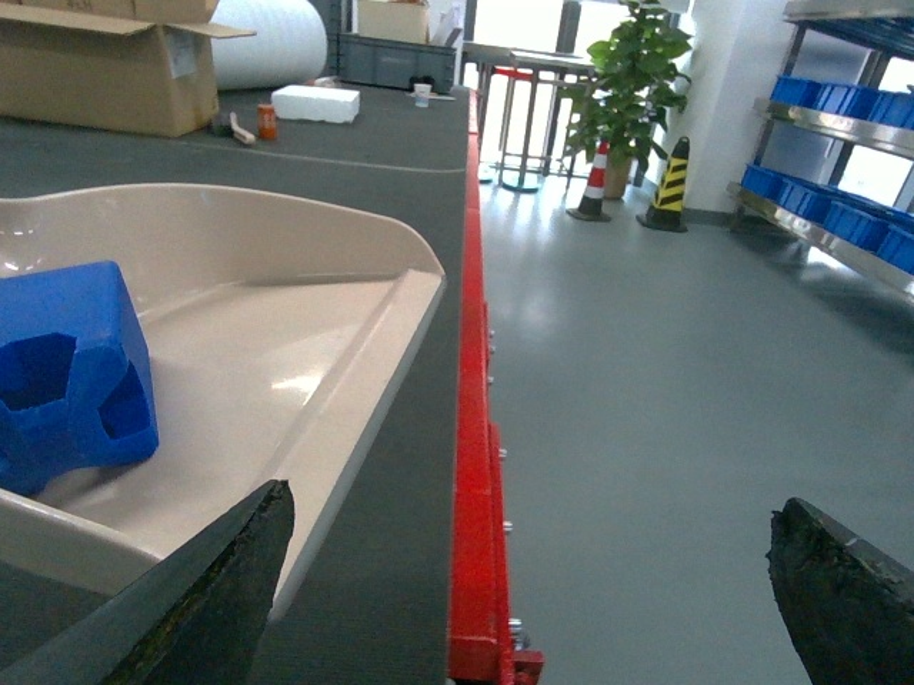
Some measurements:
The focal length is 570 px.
Input: Forward gap along the tool axis between gripper tips and the tray at (x=287, y=328), in centimetres?
Output: approx. 19 centimetres
Input: Lateral offset, tool tip to the tray at (x=287, y=328), in centimetres?
Output: 11 centimetres left
